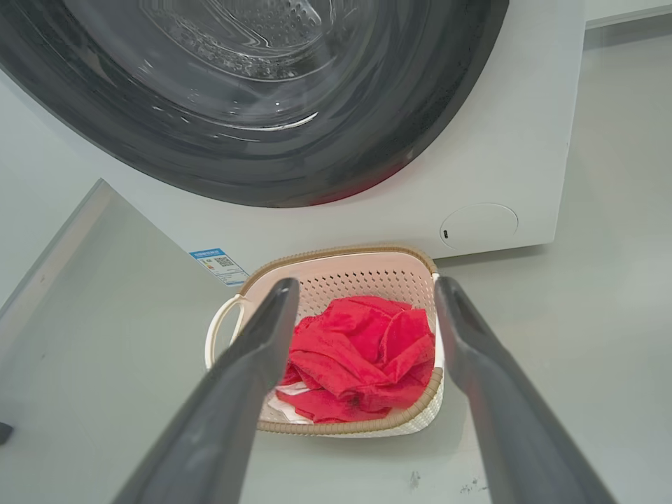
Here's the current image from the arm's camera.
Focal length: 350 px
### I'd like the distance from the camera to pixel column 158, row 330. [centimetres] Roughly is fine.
The depth is 82cm.

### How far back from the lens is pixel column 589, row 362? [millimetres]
413mm or so.

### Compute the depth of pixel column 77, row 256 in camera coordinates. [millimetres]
I'd estimate 1210mm.

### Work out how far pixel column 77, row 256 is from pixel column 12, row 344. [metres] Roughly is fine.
roughly 0.31m

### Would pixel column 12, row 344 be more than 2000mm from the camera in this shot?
No.

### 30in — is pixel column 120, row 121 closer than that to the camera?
Yes.

